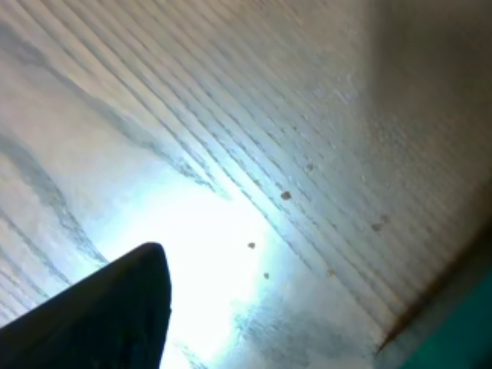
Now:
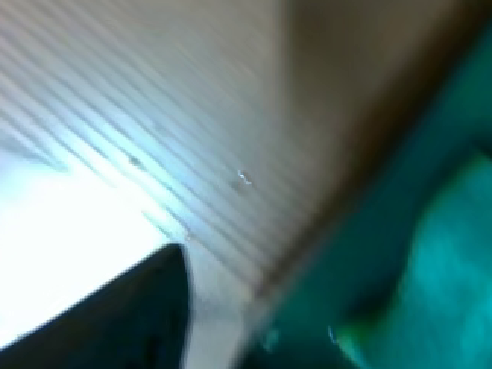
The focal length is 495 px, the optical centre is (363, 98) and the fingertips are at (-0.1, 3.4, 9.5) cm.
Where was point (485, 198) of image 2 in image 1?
out of view
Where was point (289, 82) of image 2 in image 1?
[434, 132]
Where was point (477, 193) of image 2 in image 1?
out of view
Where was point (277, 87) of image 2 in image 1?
[422, 135]
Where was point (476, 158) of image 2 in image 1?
out of view
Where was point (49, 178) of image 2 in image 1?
[212, 203]
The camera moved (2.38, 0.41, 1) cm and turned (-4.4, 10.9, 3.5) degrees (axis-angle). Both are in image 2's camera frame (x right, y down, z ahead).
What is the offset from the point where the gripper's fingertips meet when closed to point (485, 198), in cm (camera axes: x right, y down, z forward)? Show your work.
Match in image 1: out of view, so can't triangulate
Estimated depth ≈ 23.8 cm
Right of the camera = (x − centre x) × depth ÷ focal length = (485 − 363) × 23.8 ÷ 495 = 5.9 cm
Down from the camera = (y − centre y) × depth ÷ focal length = (198 − 98) × 23.8 ÷ 495 = 4.8 cm
Offset = (right, down, depth) − fingertips = (5.9, 4.8, 23.8) − (-0.1, 3.4, 9.5) = (6.0, 1.4, 14.3) cm
If I closed now, would that point be between the fingertips? no
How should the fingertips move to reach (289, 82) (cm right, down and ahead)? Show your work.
Match in image 1: (434, 132)
Lens distortion: small
Corrected for the turn = (434, 132) rotated by (4.4, -10.9, -3.5) degrees = (340, 92)
Shift in x = 340 − 289 = 51 px
Pixels from centre = 340 − 363 = -23 px
Depth = (focal length × move right − pixels from centre × move ahead) ÷ shift = (495 × 2.38 − (-23) × 1) ÷ 51 = (1178.1 − (-23)) ÷ 51 = 1201.1 ÷ 51 = 23.6 cm
Right of the camera = (x − centre x) × depth ÷ focal length = (289 − 363) × 23.6 ÷ 495 = -3.5 cm
Down from the camera = (y − centre y) × depth ÷ focal length = (82 − 98) × 23.6 ÷ 495 = -0.8 cm
Offset = (right, down, depth) − fingertips = (-3.5, -0.8, 23.6) − (-0.1, 3.4, 9.5) = (-3.4, -4.2, 14.1) cm
If I closed now, would that point be between the fingertips? no
